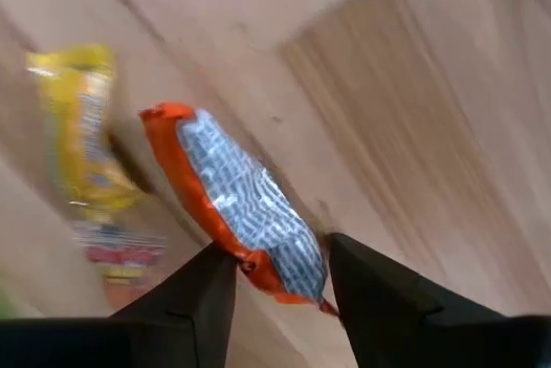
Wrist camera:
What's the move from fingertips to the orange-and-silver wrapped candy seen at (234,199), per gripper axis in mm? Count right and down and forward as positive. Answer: -16, -21, -12
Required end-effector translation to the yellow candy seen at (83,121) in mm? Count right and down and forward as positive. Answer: -63, -39, 7
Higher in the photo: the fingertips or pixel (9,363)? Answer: the fingertips
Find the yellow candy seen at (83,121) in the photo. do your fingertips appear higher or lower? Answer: lower
